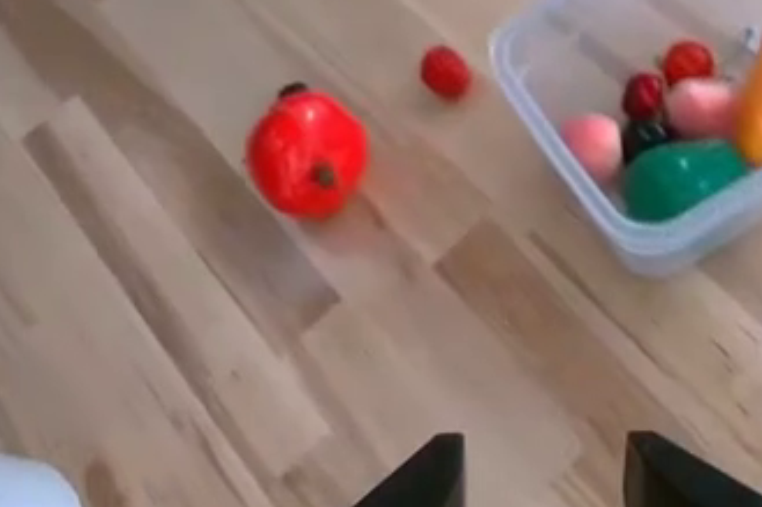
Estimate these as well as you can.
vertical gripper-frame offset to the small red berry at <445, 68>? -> Up 4.8 centimeters
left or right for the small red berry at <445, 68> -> Left
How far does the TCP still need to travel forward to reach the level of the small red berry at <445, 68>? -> About 31.7 centimeters
